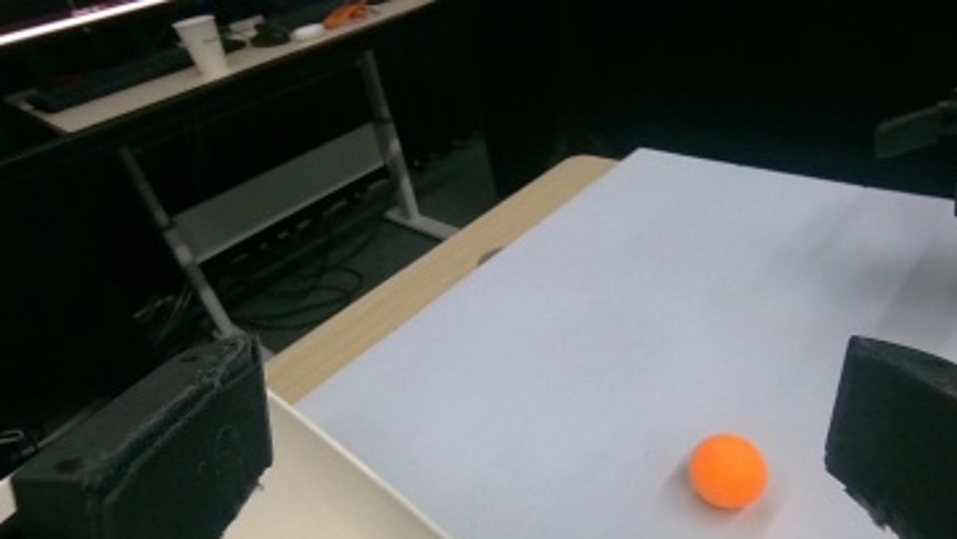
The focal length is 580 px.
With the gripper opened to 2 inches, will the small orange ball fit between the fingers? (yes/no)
yes
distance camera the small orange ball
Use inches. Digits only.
12.2
